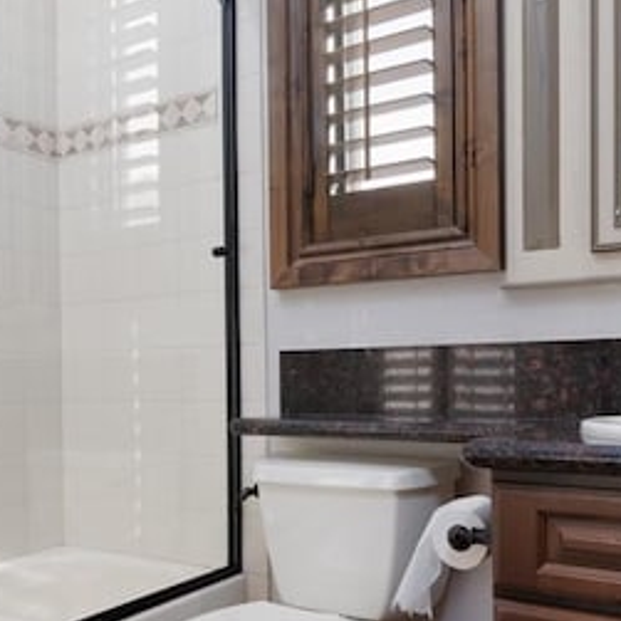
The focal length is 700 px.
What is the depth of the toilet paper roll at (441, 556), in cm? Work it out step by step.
Edge pixels: (477, 494), (421, 617)
True size ≈ 23.5 cm
Apparent size = √((477 − 421)² + (617 − 494)²) = 135 px
Depth = focal length × true size ÷ apparent size = 700 × 23.5 ÷ 135 = 121.9 cm
